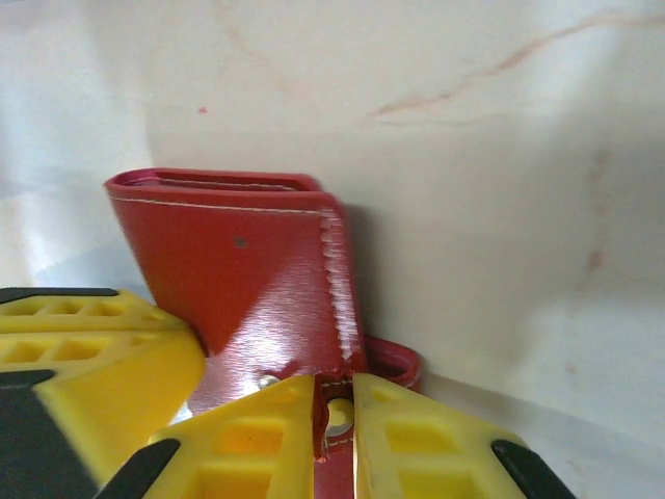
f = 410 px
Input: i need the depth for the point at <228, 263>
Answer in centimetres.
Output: 10 cm.
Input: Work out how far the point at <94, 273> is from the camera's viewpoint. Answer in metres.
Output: 0.18 m.
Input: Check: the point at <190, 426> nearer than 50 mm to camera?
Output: No.
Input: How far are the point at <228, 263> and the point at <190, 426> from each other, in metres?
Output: 0.04 m.
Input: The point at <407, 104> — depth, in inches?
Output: 3 in.
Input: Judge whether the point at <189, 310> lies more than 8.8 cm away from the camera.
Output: Yes.
